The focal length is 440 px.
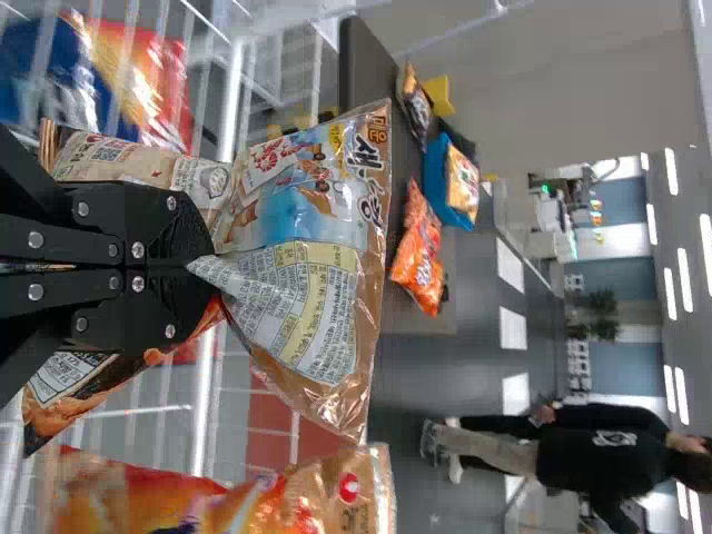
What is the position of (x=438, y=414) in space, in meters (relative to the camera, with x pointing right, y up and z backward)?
(0.621, -1.200, -3.491)

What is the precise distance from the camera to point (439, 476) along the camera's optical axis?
3.364 metres

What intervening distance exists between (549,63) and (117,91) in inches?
53.73

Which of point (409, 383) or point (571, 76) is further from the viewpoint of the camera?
point (409, 383)

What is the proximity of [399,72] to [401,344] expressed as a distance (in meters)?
2.102

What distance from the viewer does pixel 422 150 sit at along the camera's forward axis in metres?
1.336

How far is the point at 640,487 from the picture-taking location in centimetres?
245.1

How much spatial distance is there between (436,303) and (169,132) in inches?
36.78

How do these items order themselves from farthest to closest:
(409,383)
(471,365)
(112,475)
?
(471,365) → (409,383) → (112,475)

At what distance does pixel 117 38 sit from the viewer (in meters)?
0.337

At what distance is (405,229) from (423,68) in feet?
2.219

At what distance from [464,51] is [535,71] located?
9.56 inches

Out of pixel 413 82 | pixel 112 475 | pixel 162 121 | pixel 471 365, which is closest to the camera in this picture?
pixel 112 475

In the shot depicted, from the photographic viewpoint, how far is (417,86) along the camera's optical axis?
4.001 feet

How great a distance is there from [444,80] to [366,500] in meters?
1.466

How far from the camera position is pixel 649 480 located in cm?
243.4

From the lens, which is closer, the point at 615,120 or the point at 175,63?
the point at 175,63

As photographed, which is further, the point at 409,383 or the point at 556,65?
the point at 409,383

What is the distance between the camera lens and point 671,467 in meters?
2.484

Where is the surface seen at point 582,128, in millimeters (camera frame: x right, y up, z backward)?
(809, 499, -1591)

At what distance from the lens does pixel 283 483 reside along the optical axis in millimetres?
239

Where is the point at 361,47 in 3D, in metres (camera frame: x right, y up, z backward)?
(0.000, 0.532, -1.066)

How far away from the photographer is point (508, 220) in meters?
5.882
